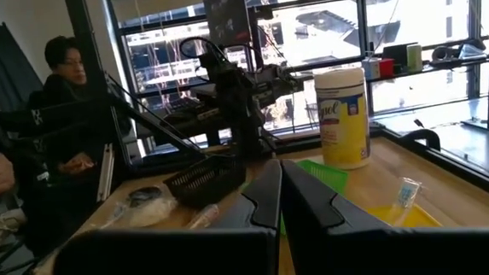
- In this image, would the yellow tray at (419, 219) be right or left of the black tray at (199, 185)?
- right
- With respect to the camera, is the black tray at (199, 185) moved farther or closer when it's brought to the yellow tray at (419, 219)?
- closer
- Would a 9 cm gap between the fingers be wide enough for the black tray at (199, 185)?
- no
